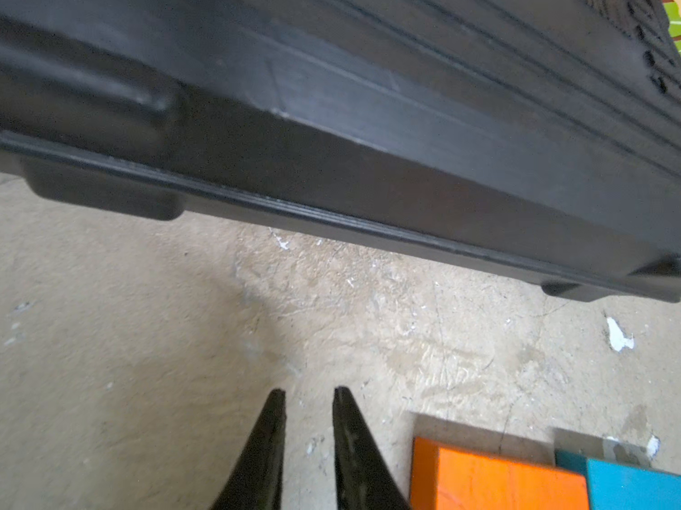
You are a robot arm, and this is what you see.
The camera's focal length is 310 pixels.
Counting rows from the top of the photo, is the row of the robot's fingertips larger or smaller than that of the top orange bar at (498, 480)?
Smaller.
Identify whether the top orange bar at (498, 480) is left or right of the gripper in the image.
Right.
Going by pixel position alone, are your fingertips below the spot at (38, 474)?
No.
